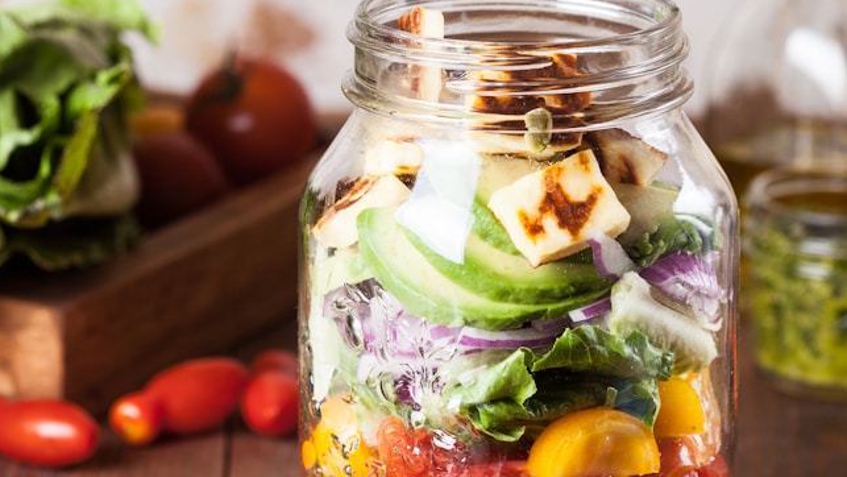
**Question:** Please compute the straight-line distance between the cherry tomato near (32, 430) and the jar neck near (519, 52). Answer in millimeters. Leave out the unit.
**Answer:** 232

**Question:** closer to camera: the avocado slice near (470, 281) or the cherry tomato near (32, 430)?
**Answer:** avocado slice

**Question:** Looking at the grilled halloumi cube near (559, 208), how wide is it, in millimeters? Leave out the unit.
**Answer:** 25

